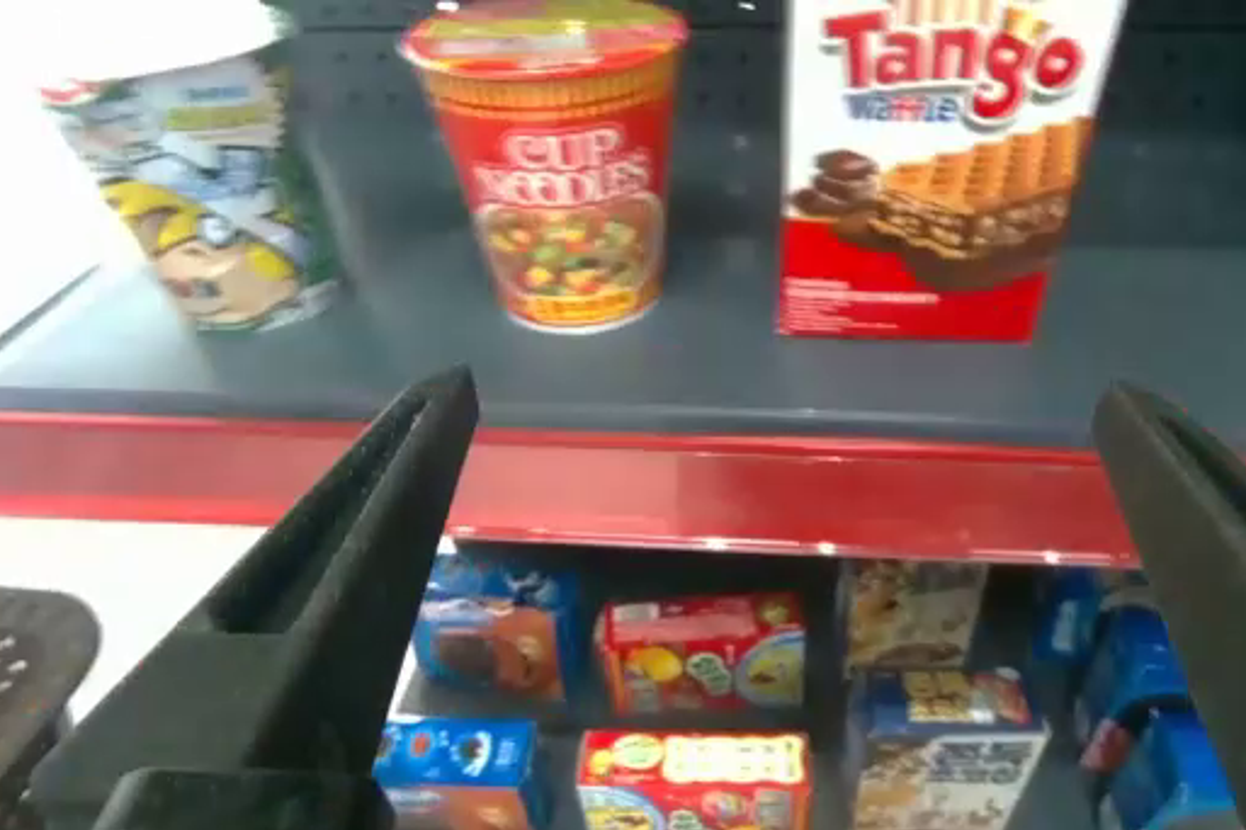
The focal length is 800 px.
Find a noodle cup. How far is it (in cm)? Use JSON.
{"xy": [547, 158], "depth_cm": 25.9}
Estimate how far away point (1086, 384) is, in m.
0.288
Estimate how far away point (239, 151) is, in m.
0.272
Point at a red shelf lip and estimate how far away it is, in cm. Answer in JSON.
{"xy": [722, 474], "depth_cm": 26.9}
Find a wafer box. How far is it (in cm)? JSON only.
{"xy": [946, 158], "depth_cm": 26.0}
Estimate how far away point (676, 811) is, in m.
0.519
